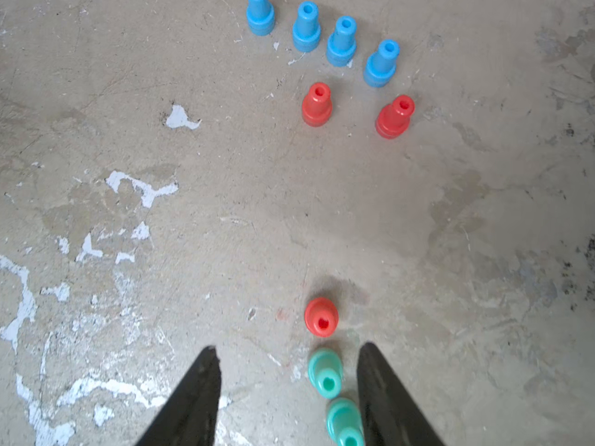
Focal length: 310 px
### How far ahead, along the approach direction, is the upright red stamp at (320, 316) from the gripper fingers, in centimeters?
The upright red stamp at (320, 316) is 9.2 centimeters ahead.

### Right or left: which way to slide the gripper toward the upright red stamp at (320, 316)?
Right, that's it.

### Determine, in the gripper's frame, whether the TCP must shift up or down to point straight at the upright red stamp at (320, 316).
In the gripper's frame, the vertical direction toward the upright red stamp at (320, 316) is down.

